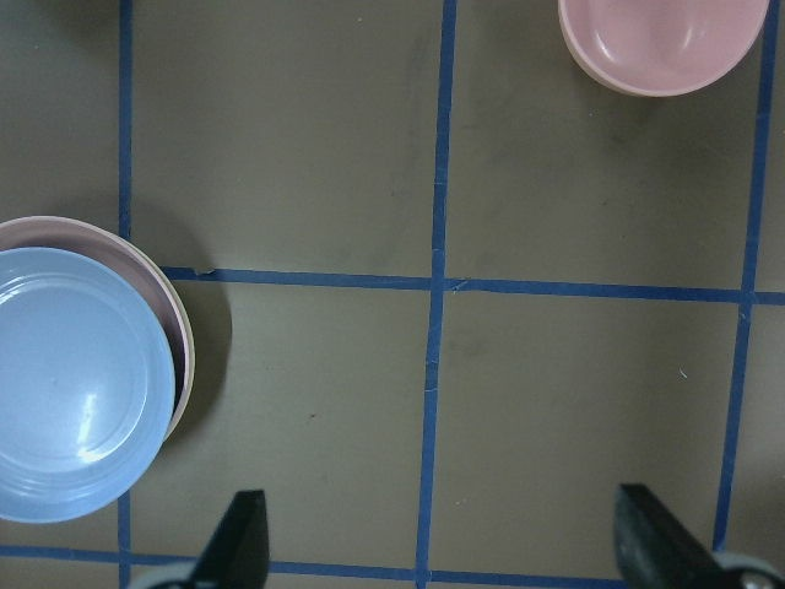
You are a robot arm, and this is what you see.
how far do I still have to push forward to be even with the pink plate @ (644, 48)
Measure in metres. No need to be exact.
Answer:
Around 0.28 m.
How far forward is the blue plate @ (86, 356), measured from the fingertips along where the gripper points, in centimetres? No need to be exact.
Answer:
Around 29 cm.
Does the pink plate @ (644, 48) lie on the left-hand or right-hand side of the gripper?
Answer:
Right.
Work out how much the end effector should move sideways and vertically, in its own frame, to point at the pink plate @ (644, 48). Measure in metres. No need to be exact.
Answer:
0.17 m to the right; 0.21 m up.
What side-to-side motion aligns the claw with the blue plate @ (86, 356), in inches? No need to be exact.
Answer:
10 in to the left.
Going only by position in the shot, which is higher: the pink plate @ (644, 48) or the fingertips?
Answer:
The pink plate @ (644, 48).
